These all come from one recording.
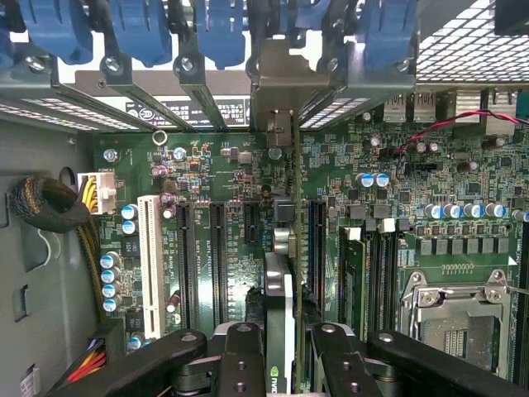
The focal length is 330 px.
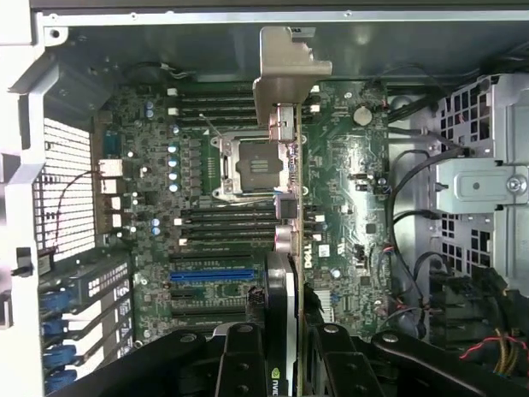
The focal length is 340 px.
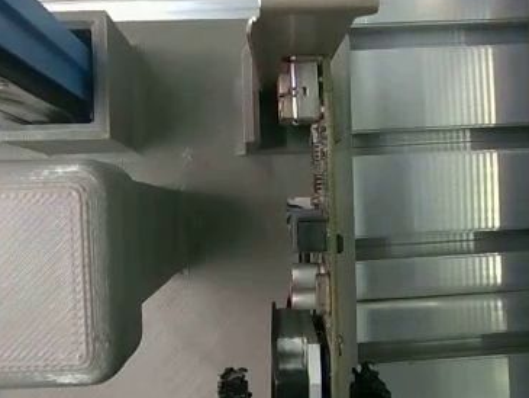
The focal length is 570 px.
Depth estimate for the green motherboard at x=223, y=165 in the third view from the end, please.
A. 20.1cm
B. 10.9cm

A. 20.1cm

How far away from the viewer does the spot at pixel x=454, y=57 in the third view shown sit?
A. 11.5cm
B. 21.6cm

B. 21.6cm

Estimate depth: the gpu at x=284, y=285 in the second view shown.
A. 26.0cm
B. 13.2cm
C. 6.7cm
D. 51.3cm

B. 13.2cm

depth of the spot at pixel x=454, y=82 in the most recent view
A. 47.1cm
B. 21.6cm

B. 21.6cm

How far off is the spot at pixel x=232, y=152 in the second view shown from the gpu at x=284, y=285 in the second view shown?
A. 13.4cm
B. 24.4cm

B. 24.4cm

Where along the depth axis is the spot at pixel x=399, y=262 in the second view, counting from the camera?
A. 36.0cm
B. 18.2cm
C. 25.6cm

A. 36.0cm

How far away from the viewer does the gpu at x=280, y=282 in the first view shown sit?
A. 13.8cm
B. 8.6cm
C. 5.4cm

A. 13.8cm

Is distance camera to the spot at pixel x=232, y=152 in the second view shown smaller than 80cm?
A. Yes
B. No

A. Yes

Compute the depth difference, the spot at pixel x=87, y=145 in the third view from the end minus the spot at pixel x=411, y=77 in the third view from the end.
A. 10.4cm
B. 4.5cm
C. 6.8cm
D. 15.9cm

A. 10.4cm

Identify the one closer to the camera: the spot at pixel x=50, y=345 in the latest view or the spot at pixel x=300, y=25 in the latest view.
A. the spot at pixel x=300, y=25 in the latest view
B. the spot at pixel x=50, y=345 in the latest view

B. the spot at pixel x=50, y=345 in the latest view

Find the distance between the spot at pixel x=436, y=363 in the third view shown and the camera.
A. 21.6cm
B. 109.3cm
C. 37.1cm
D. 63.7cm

A. 21.6cm

